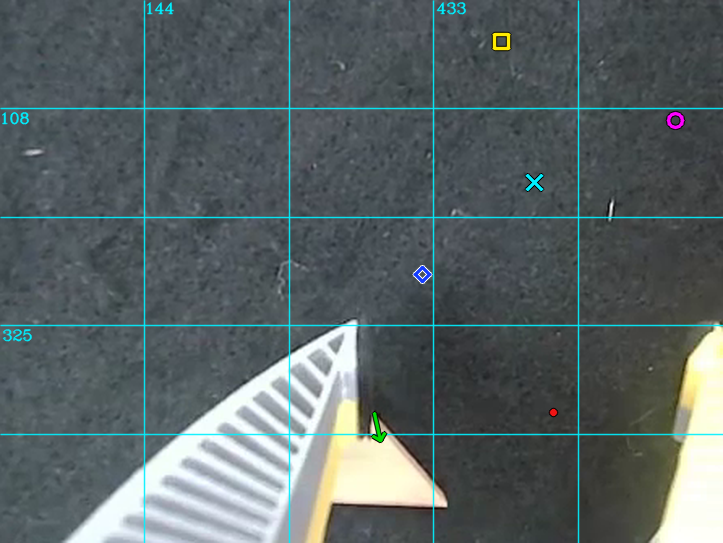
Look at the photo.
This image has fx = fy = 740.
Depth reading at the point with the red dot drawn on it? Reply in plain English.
About 15.1 centimeters.
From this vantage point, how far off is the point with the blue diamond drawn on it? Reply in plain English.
14.7 centimeters.
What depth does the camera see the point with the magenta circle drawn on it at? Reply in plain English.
Approximately 14.7 centimeters.
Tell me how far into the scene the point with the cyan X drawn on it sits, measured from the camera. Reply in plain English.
Close to 14.7 centimeters.
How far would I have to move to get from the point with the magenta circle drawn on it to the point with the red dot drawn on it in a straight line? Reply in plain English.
Just about 6.5 centimeters.
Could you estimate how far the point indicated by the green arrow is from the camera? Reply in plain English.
Roughly 14.6 centimeters.
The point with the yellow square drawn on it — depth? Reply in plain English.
Roughly 14.4 centimeters from the viewpoint.
